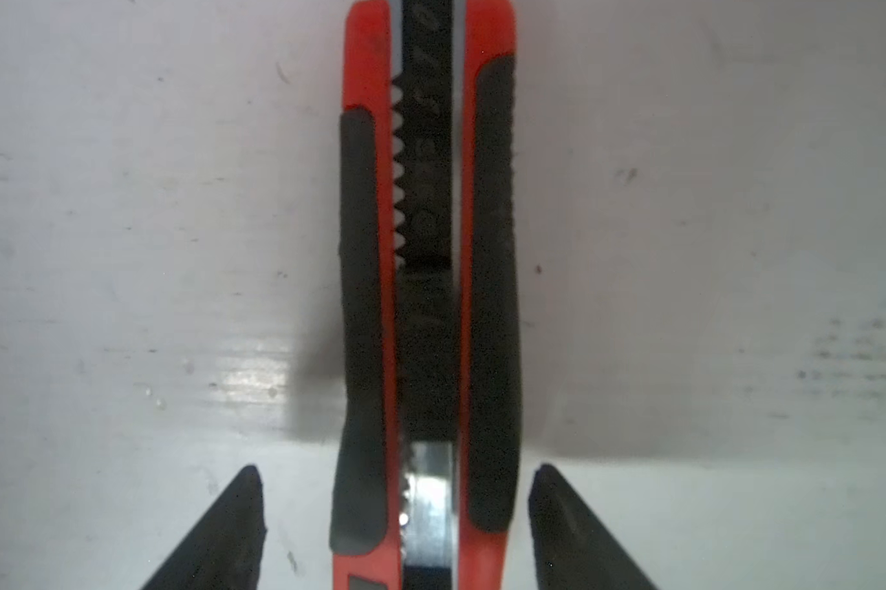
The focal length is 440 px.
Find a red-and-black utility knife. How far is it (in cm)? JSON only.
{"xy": [425, 485], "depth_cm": 9.2}
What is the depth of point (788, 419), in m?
0.100
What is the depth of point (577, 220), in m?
0.091
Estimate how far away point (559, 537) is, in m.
0.076
